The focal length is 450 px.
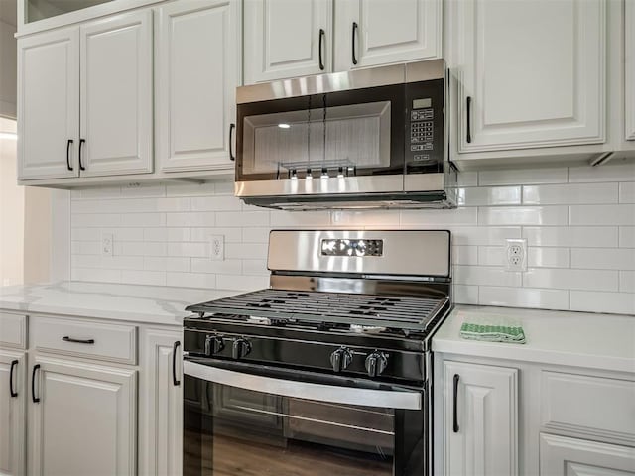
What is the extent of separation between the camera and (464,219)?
1.77 m

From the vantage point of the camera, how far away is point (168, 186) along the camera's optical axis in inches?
90.8

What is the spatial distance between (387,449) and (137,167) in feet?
5.08

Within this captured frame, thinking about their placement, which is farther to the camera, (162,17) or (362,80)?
(162,17)

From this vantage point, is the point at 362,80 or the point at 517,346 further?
the point at 362,80

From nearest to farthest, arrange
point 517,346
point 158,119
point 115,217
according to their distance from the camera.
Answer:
point 517,346 → point 158,119 → point 115,217

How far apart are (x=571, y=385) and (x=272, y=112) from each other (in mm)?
1270

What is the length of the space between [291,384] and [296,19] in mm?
1308

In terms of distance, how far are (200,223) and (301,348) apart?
1150 mm

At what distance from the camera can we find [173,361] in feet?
5.21

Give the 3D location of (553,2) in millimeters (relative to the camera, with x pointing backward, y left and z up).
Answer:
(-1381, -724, 724)

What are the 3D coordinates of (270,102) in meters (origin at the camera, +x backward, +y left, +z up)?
(-1.66, 0.17, 0.50)

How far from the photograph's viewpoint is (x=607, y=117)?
1.33 metres

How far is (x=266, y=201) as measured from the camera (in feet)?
5.72

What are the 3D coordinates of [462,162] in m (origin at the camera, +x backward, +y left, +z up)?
(-1.56, -0.51, 0.26)

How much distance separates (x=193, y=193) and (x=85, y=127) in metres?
0.57

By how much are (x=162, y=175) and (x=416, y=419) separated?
144cm

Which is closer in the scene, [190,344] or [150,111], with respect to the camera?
[190,344]

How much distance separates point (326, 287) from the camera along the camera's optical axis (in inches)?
73.1

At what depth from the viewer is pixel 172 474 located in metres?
1.61

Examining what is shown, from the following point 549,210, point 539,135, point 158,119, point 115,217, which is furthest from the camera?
point 115,217

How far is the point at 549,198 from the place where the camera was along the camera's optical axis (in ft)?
5.42

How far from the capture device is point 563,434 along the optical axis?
1132mm
